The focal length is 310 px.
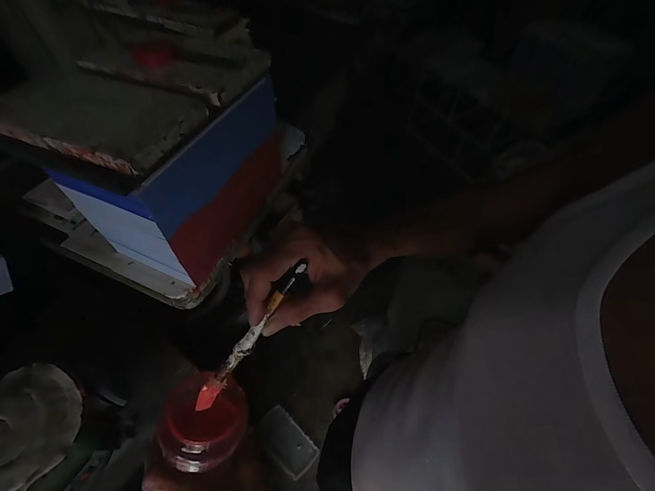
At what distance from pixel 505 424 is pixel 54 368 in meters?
0.66

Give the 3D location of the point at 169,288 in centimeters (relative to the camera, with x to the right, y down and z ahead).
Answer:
(-31.4, 8.6, 62.4)

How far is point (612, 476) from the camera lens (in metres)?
0.14

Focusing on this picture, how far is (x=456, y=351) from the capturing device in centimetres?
28.7

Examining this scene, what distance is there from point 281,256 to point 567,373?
191mm

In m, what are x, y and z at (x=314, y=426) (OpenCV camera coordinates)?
(-0.058, 0.783, 1.357)

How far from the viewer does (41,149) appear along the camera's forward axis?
16.72 inches

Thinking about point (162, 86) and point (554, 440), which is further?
point (162, 86)

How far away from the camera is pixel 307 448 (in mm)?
1237

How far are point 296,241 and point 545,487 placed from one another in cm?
20.3

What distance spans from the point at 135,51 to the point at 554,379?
68.9 centimetres

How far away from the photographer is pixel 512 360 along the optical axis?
8.29 inches

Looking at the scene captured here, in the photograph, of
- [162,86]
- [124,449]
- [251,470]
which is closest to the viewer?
[162,86]

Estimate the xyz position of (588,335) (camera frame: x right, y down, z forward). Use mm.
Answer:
(141, 48, 169)

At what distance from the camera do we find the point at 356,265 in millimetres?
273

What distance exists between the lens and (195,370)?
718 millimetres

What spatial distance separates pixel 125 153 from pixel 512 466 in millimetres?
468

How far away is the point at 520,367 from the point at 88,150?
1.640 feet

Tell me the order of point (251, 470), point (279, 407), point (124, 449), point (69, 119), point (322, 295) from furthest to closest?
point (279, 407) > point (251, 470) > point (124, 449) > point (69, 119) > point (322, 295)

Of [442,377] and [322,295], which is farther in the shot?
[442,377]

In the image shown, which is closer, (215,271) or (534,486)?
(534,486)

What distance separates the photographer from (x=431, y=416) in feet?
0.95

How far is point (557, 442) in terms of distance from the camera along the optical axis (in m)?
0.16
